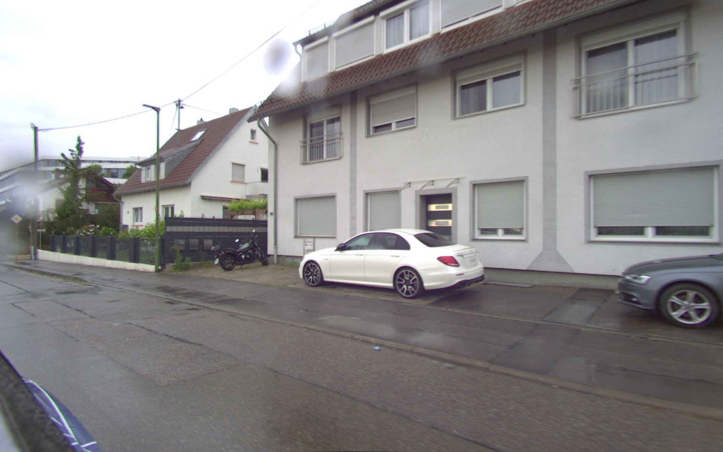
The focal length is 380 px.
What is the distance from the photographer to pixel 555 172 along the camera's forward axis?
8.97 metres

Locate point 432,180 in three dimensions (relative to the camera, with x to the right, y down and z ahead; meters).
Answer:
(2.24, -1.27, 10.99)

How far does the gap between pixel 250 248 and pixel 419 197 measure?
705 cm

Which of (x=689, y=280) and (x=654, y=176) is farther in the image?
(x=654, y=176)

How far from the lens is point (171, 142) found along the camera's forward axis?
29.5 metres

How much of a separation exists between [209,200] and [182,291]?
8922 millimetres

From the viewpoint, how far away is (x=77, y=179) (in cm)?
3857

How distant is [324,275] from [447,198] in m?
4.30

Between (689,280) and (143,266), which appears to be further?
(143,266)

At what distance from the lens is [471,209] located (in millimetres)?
10294

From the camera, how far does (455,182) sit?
1060 centimetres

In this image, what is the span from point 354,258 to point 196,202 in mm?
15996

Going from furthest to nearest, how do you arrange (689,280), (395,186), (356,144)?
(356,144), (395,186), (689,280)

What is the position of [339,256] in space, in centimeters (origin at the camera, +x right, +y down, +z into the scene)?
(-40, 75, 922)

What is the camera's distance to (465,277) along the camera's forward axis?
304 inches

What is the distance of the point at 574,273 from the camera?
8.76 meters

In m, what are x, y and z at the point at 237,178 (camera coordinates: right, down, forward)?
(-7.60, -2.86, 24.09)

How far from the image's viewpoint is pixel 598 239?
840cm

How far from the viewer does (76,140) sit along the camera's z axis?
38.5 metres

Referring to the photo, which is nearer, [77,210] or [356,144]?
[356,144]

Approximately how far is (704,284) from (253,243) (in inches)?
509

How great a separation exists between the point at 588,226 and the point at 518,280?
198 cm

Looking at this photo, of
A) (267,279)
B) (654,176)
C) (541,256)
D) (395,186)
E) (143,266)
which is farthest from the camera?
(143,266)
